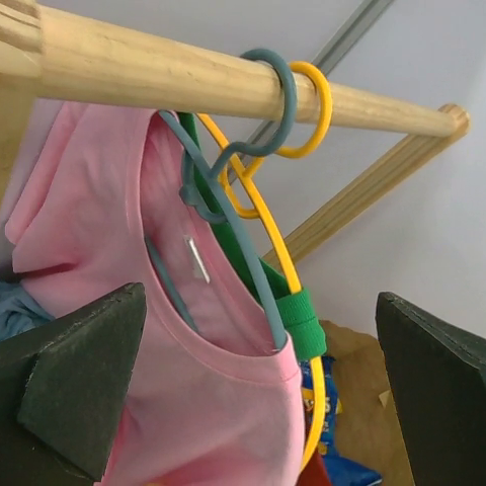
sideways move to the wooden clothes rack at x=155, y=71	39 mm left.
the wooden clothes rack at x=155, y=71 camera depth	142 mm.
